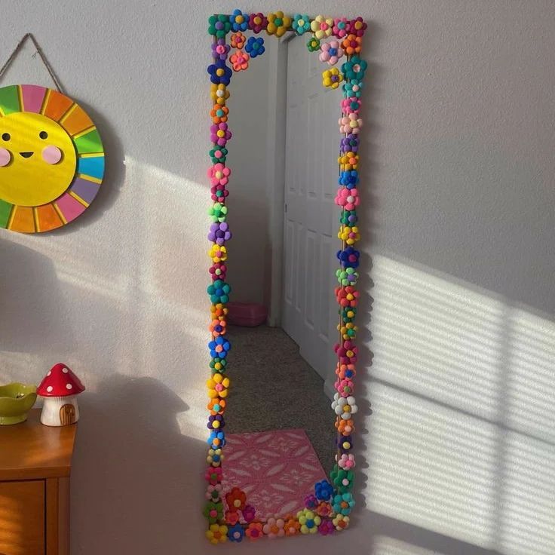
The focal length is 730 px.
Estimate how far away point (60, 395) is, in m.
1.731
